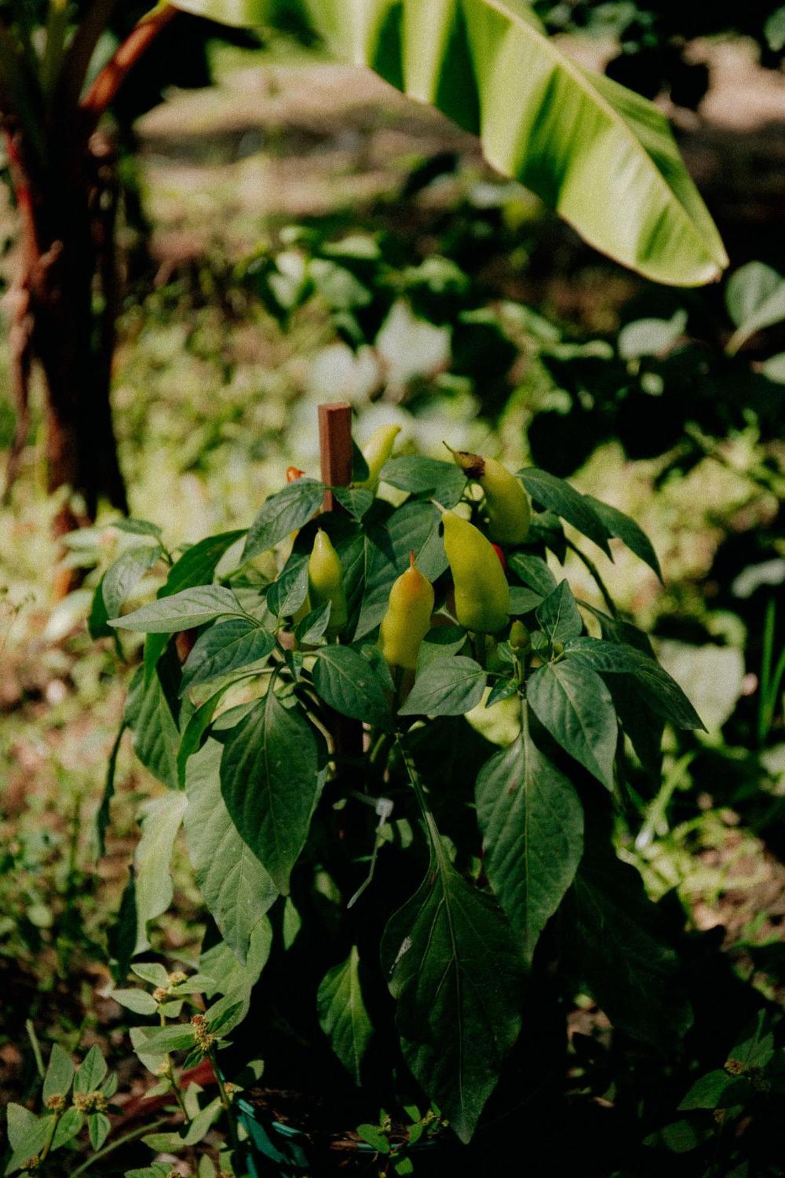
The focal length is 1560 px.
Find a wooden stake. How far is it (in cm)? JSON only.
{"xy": [335, 447], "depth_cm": 102.2}
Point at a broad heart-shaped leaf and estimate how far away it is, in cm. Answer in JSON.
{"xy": [453, 989], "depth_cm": 93.6}
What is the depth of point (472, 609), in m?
0.957
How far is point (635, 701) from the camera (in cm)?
97.8
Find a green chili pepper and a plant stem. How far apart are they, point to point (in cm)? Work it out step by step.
Green chili pepper: pixel (475, 576), depth ≈ 94.2 cm
Plant stem: pixel (422, 800), depth ≈ 95.3 cm
Gap in the image plane ≈ 14.1 cm
Depth gap = 95.3 - 94.2 = 1.1 cm
Straight-line distance = √(gap in the image plane² + depth gap²) = √(14.1² + 1.1²) = 14.1 cm
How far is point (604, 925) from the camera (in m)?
0.991
